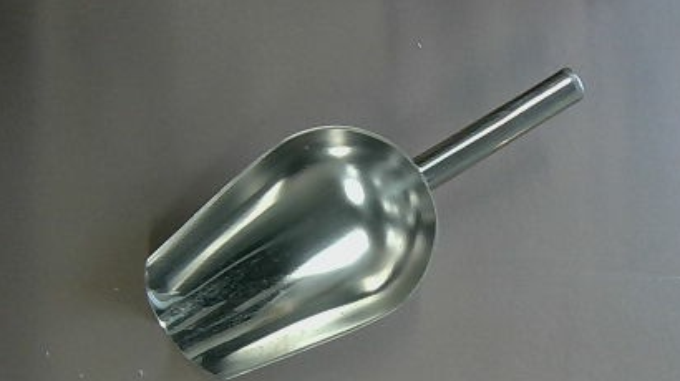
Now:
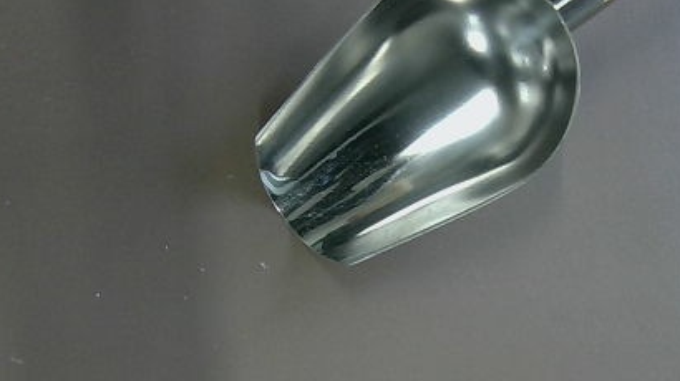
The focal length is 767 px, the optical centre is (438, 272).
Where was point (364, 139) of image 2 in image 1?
[248, 266]
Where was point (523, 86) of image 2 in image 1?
[390, 230]
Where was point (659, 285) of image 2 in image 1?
out of view
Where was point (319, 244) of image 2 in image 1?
[199, 358]
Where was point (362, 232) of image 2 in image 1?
[241, 349]
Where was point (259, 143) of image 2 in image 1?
[152, 261]
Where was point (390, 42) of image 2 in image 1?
[281, 182]
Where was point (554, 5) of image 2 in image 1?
[419, 168]
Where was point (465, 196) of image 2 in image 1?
[336, 321]
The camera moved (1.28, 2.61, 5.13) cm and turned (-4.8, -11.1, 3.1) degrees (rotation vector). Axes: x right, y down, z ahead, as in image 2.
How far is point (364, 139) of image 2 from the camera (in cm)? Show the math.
Match in image 1: (248, 266)
Lens distortion: small
Without the rotation = (248, 266) rotated by (4.8, 11.1, -3.1) degrees = (398, 209)
Disparity in y = 209 − 139 = 70 px
Pixels from centre = 209 − 272 = -63 px
Depth = (focal length × move down − pixels from centre × move ahead) ÷ disparity = (767 × 2.61 − (-63) × 5.13) ÷ 70 = (2001.87 − (-323.19)) ÷ 70 = 2325.06 ÷ 70 = 33.2 cm
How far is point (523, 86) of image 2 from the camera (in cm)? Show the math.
Match in image 1: (390, 230)
Lens distortion: small
Without the rotation = (390, 230) rotated by (4.8, 11.1, -3.1) degrees = (535, 163)
Disparity in y = 163 − 86 = 77 px
Pixels from centre = 163 − 272 = -109 px
Depth = (focal length × move down − pixels from centre × move ahead) ÷ disparity = (767 × 2.61 − (-109) × 5.13) ÷ 77 = (2001.87 − (-559.17)) ÷ 77 = 2561.04 ÷ 77 = 33.3 cm
